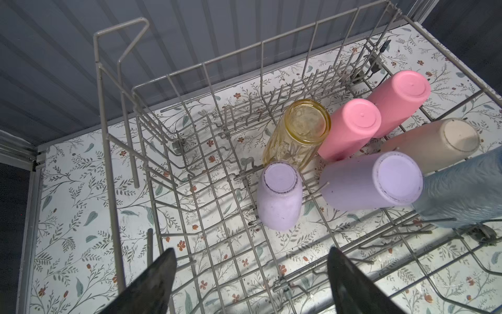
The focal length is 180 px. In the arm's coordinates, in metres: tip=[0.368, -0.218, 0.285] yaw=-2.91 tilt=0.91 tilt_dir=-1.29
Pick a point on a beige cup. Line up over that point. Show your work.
Beige cup: at (441, 142)
Going straight down, the gripper lands at: (258, 250)
Offset right in the picture ≈ 0.262 m
Offset up in the picture ≈ 0.126 m
Picture right, in the arm's axes = (cos(yaw), sin(yaw)) = (cos(-2.91), sin(-2.91)) = (-0.973, -0.230)
Picture up, in the arm's axes = (-sin(yaw), cos(yaw)) = (0.230, -0.973)
Move = offset right * picture right + offset up * picture up = 0.262 * (-0.973, -0.230) + 0.126 * (0.230, -0.973) = (-0.226, -0.183) m
Target = tip + move = (0.368, -0.218) + (-0.226, -0.183) = (0.142, -0.401) m
Length of the move = sqrt((-0.226)^2 + (-0.183)^2) = 0.291 m
Lined up to begin with (within 0.02 m)? 0.291 >= 0.02, so no
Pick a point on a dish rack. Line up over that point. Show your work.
Dish rack: at (197, 141)
Going straight down, the gripper lands at: (258, 250)
Offset right in the picture ≈ -0.133 m
Offset up in the picture ≈ 0.210 m
Picture right, in the arm's axes = (cos(yaw), sin(yaw)) = (cos(-2.91), sin(-2.91)) = (-0.973, -0.230)
Picture up, in the arm's axes = (-sin(yaw), cos(yaw)) = (0.230, -0.973)
Move = offset right * picture right + offset up * picture up = -0.133 * (-0.973, -0.230) + 0.210 * (0.230, -0.973) = (0.178, -0.174) m
Target = tip + move = (0.368, -0.218) + (0.178, -0.174) = (0.546, -0.392) m
Length of the move = sqrt(0.178^2 + (-0.174)^2) = 0.249 m
Lined up to begin with (within 0.02 m)? 0.249 >= 0.02, so no
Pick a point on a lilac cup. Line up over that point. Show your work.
Lilac cup: at (279, 195)
Going straight down, the gripper lands at: (258, 250)
Offset right in the picture ≈ 0.032 m
Offset up in the picture ≈ 0.060 m
Picture right, in the arm's axes = (cos(yaw), sin(yaw)) = (cos(-2.91), sin(-2.91)) = (-0.973, -0.230)
Picture up, in the arm's axes = (-sin(yaw), cos(yaw)) = (0.230, -0.973)
Move = offset right * picture right + offset up * picture up = 0.032 * (-0.973, -0.230) + 0.060 * (0.230, -0.973) = (-0.017, -0.066) m
Target = tip + move = (0.368, -0.218) + (-0.017, -0.066) = (0.351, -0.284) m
Length of the move = sqrt((-0.017)^2 + (-0.066)^2) = 0.068 m
Lined up to begin with (within 0.02 m)? 0.068 >= 0.02, so no
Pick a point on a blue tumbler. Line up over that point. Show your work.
Blue tumbler: at (457, 203)
Going straight down, the gripper lands at: (258, 250)
Offset right in the picture ≈ 0.285 m
Offset up in the picture ≈ 0.054 m
Picture right, in the arm's axes = (cos(yaw), sin(yaw)) = (cos(-2.91), sin(-2.91)) = (-0.973, -0.230)
Picture up, in the arm's axes = (-sin(yaw), cos(yaw)) = (0.230, -0.973)
Move = offset right * picture right + offset up * picture up = 0.285 * (-0.973, -0.230) + 0.054 * (0.230, -0.973) = (-0.265, -0.118) m
Target = tip + move = (0.368, -0.218) + (-0.265, -0.118) = (0.103, -0.336) m
Length of the move = sqrt((-0.265)^2 + (-0.118)^2) = 0.290 m
Lined up to begin with (within 0.02 m)? 0.290 >= 0.02, so no
